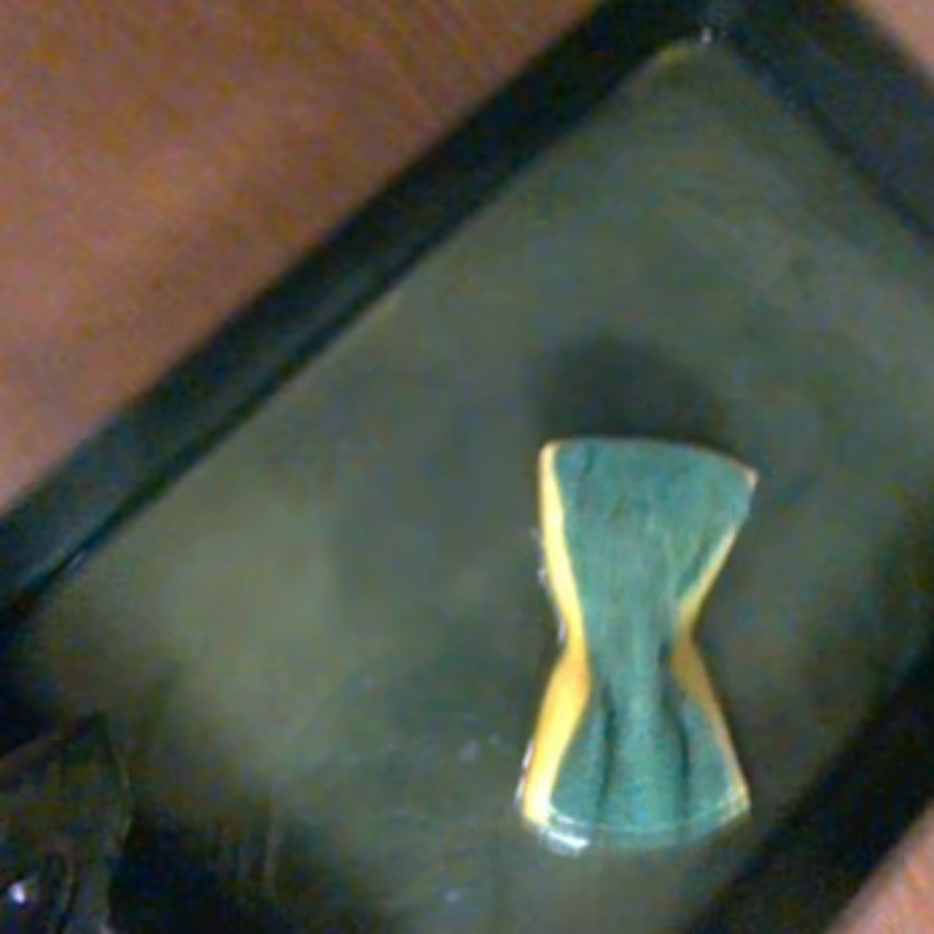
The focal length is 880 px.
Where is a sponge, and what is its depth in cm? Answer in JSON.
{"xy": [636, 641], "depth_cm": 20.4}
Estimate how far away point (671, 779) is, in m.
0.20
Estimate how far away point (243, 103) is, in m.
0.25
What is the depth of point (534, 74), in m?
0.22
